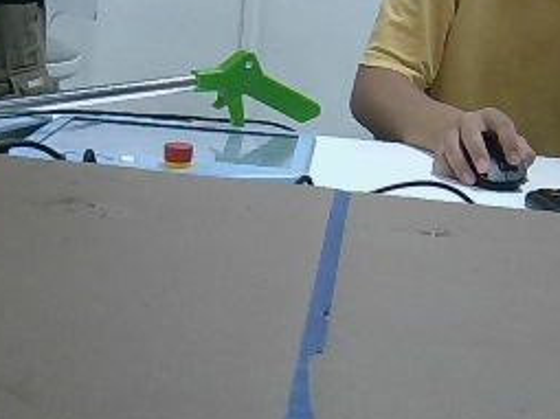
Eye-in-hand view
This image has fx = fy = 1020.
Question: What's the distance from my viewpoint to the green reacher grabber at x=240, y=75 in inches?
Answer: Approximately 44.2 in

